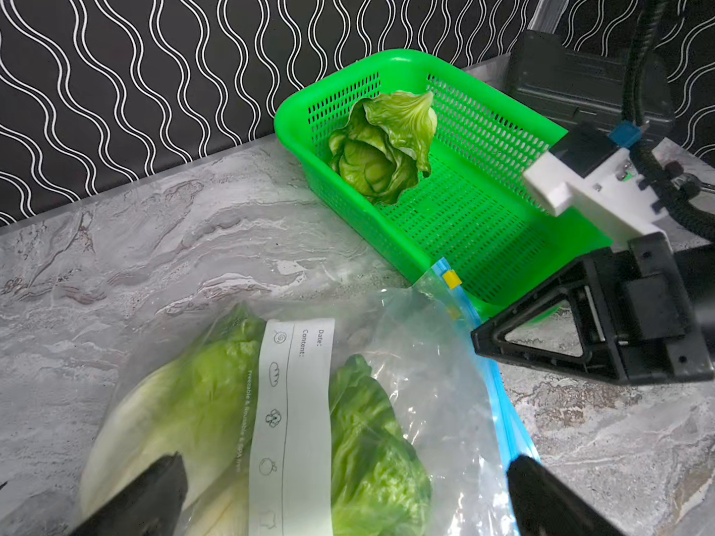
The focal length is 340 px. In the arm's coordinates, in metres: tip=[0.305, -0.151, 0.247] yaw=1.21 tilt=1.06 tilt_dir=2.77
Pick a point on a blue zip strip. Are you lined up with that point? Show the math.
Blue zip strip: at (515, 442)
Where the gripper would land if lowered vertically: (344, 503)
Offset right in the picture: about 0.128 m
Offset up in the picture: about 0.038 m
Picture right, in the arm's axes = (cos(yaw), sin(yaw)) = (cos(1.21), sin(1.21)) = (0.353, 0.936)
Picture up, in the arm's axes = (-sin(yaw), cos(yaw)) = (-0.936, 0.353)
Move = offset right * picture right + offset up * picture up = 0.128 * (0.353, 0.936) + 0.038 * (-0.936, 0.353) = (0.010, 0.133) m
Target = tip + move = (0.305, -0.151) + (0.010, 0.133) = (0.315, -0.018) m
Distance to move = sqrt(0.010^2 + 0.133^2) = 0.133 m
Lined up (within 0.02 m)? 0.133 >= 0.02, so no
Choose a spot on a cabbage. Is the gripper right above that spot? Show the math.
Cabbage: at (380, 145)
Where the gripper would land if lowered vertically: (344, 503)
Offset right in the picture: about 0.041 m
Offset up in the picture: about 0.332 m
Picture right, in the arm's axes = (cos(yaw), sin(yaw)) = (cos(1.21), sin(1.21)) = (0.353, 0.936)
Picture up, in the arm's axes = (-sin(yaw), cos(yaw)) = (-0.936, 0.353)
Move = offset right * picture right + offset up * picture up = 0.041 * (0.353, 0.936) + 0.332 * (-0.936, 0.353) = (-0.296, 0.156) m
Target = tip + move = (0.305, -0.151) + (-0.296, 0.156) = (0.009, 0.005) m
Distance to move = sqrt((-0.296)^2 + 0.156^2) = 0.335 m
Lined up (within 0.02 m)? 0.335 >= 0.02, so no
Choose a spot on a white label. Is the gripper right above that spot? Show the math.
White label: at (303, 376)
Where the gripper would land if lowered vertically: (344, 503)
Offset right in the picture: about -0.029 m
Offset up in the picture: about 0.070 m
Picture right, in the arm's axes = (cos(yaw), sin(yaw)) = (cos(1.21), sin(1.21)) = (0.353, 0.936)
Picture up, in the arm's axes = (-sin(yaw), cos(yaw)) = (-0.936, 0.353)
Move = offset right * picture right + offset up * picture up = -0.029 * (0.353, 0.936) + 0.070 * (-0.936, 0.353) = (-0.076, -0.002) m
Target = tip + move = (0.305, -0.151) + (-0.076, -0.002) = (0.229, -0.153) m
Distance to move = sqrt((-0.076)^2 + (-0.002)^2) = 0.076 m
Lined up (within 0.02 m)? 0.076 >= 0.02, so no
